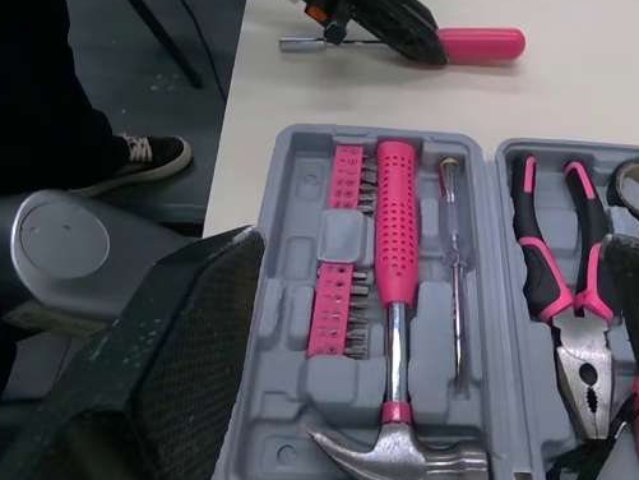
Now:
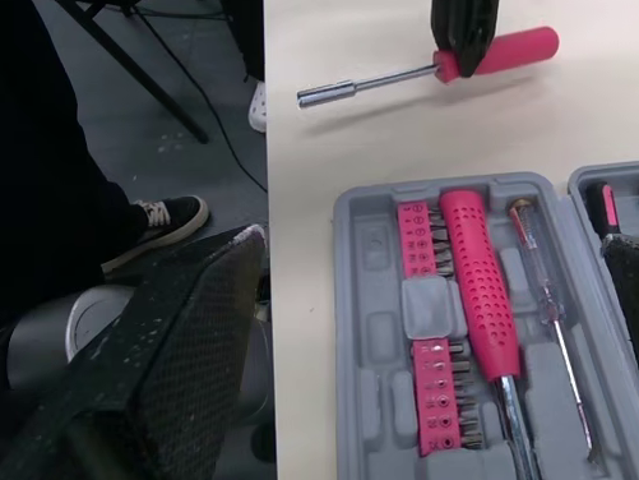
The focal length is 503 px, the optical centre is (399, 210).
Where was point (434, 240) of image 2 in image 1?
[362, 181]
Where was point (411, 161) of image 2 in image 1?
[362, 112]
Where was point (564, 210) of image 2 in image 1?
[486, 172]
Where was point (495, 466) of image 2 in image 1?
[368, 374]
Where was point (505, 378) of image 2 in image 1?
[397, 304]
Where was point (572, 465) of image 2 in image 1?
[437, 383]
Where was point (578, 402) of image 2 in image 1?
[457, 335]
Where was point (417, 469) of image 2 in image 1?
[302, 368]
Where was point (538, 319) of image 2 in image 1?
[442, 264]
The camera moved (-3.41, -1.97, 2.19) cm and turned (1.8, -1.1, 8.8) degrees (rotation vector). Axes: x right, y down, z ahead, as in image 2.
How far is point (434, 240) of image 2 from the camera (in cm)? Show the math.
Match in image 1: (362, 181)
Lens distortion: small
Corrected for the turn = (362, 181) rotated by (-1.8, 1.1, -8.8) degrees = (369, 202)
Parallax in x = 369 - 434 = -65 px
Pixels from centre = 369 - 399 = -30 px
Depth = (focal length × move right - pixels from centre × move ahead) / parallax = (503 × (-3.41) - (-30) × 2.19) / (-65) = (-1715.23 - (-65.7)) / (-65) = -1649.53 / (-65) = 25.4 cm
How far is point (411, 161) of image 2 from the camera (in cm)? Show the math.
Match in image 1: (362, 112)
Lens distortion: small
Corrected for the turn = (362, 112) rotated by (-1.8, 1.1, -8.8) degrees = (359, 134)
Parallax in x = 359 - 411 = -52 px
Pixels from centre = 359 - 399 = -40 px
Depth = (focal length × move right - pixels from centre × move ahead) / parallax = (503 × (-3.41) - (-40) × 2.19) / (-52) = (-1715.23 - (-87.6)) / (-52) = -1627.63 / (-52) = 31.3 cm
